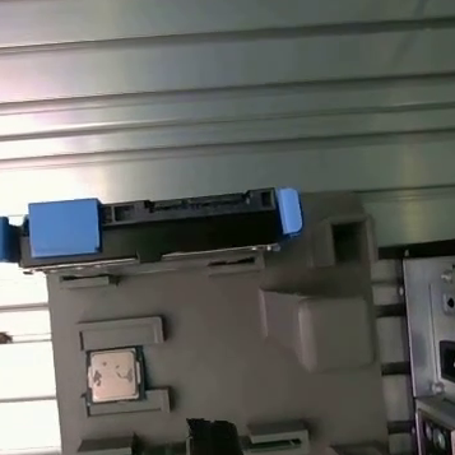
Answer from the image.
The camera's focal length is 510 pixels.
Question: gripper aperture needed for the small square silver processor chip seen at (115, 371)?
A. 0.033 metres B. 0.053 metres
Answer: A

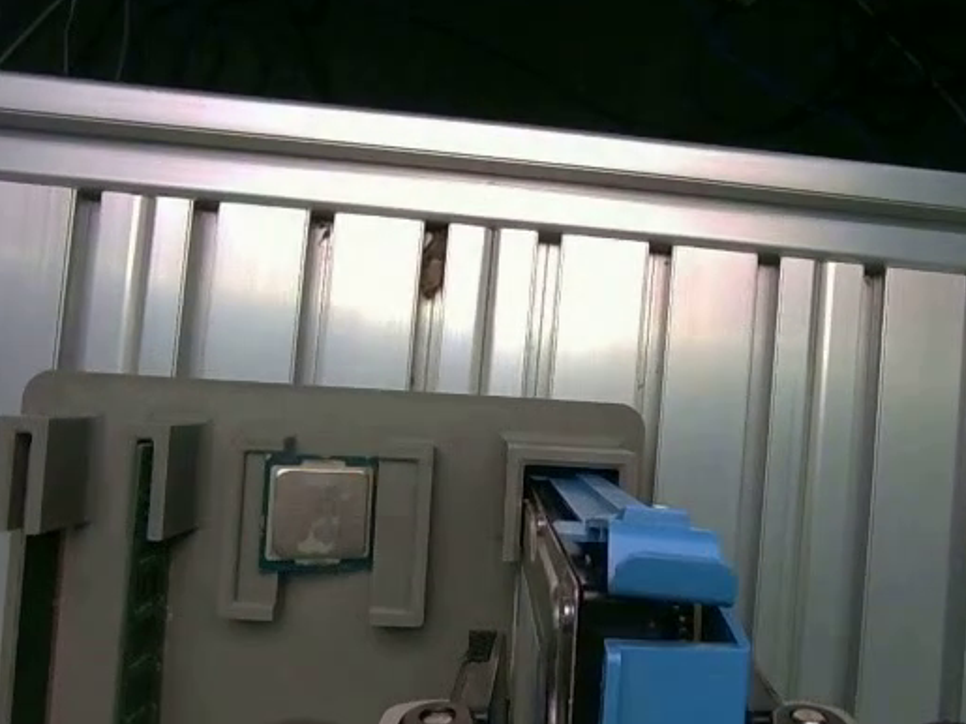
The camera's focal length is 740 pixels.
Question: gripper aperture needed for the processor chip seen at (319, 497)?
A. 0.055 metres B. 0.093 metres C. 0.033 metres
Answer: C

